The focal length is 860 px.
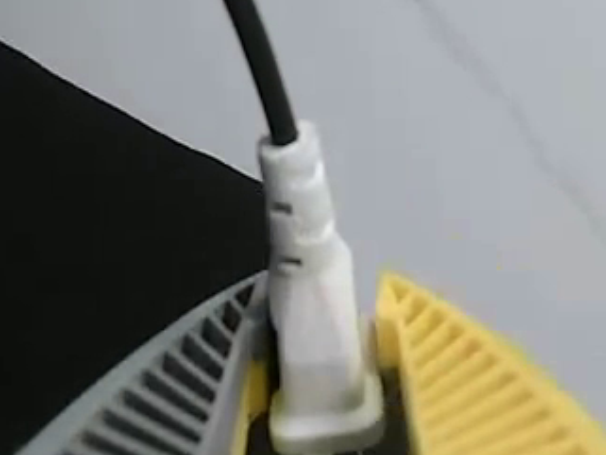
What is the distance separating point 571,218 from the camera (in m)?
0.65

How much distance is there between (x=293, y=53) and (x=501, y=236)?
234 mm

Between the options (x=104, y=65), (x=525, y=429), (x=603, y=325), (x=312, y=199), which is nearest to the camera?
(x=525, y=429)

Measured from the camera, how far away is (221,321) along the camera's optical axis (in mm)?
120

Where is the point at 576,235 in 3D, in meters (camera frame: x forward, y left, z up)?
(0.647, -0.208, -0.006)

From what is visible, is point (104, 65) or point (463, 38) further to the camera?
point (104, 65)

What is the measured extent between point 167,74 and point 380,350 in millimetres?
696

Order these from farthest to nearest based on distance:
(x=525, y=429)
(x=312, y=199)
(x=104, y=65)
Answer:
(x=104, y=65)
(x=312, y=199)
(x=525, y=429)

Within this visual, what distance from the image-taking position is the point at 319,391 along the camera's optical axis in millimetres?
119

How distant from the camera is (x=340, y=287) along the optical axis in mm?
116

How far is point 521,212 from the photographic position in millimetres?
663

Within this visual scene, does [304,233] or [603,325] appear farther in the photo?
[603,325]

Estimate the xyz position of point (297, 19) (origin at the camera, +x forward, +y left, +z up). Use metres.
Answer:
(0.725, 0.005, 0.178)

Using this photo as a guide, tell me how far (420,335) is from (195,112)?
679 mm

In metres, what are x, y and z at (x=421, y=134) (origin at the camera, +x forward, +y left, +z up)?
(0.690, -0.096, 0.075)

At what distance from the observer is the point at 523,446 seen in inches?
3.54

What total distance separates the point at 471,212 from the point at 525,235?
0.151ft

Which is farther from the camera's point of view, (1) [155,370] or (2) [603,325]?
(2) [603,325]

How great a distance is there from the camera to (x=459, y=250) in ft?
2.24

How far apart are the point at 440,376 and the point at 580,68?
57.8 cm

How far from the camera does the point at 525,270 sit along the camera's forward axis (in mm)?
665

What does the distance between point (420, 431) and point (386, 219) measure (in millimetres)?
613

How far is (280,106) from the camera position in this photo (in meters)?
0.11
